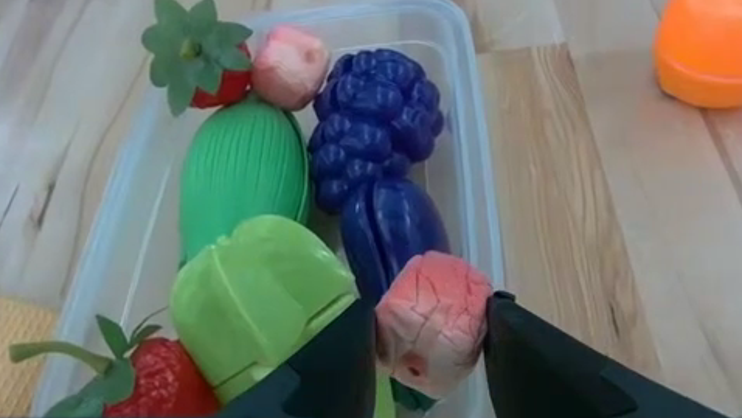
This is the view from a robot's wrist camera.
Of the light green pepper and the small pink-red fruit, the lower depth value goes to the small pink-red fruit.
The span of the small pink-red fruit from edge to edge is 22 mm.
